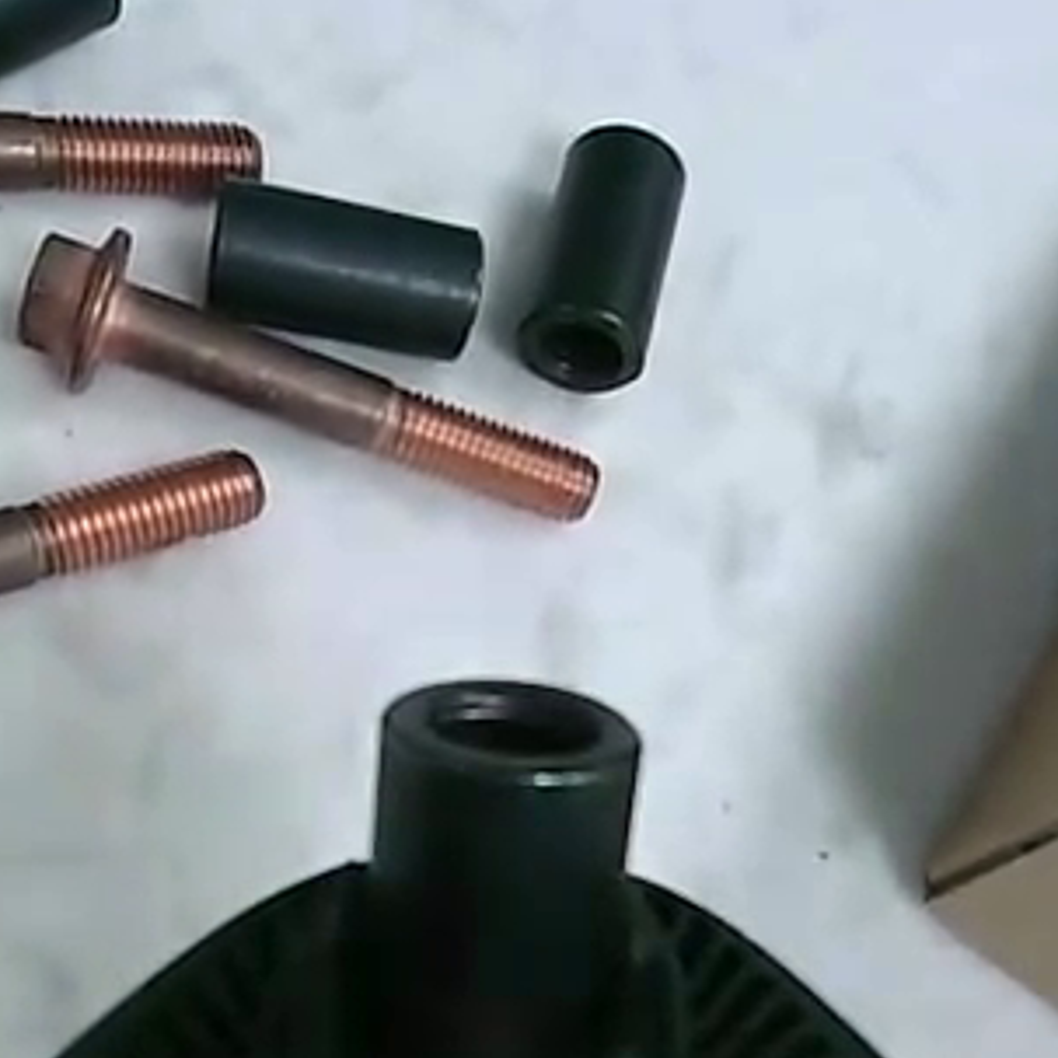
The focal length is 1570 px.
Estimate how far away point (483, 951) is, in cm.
11.5
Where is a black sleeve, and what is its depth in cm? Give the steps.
Pixel: (487, 944)
Edge pixels: (343, 948), (651, 948)
Apparent span = 651 - 343 = 308 px
Real span: about 2.4 cm
Depth = focal length * real span / apparent span = 1570 * 2.4 / 308 = 12.2 cm
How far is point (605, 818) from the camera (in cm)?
11.5
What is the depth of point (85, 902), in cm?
17.3
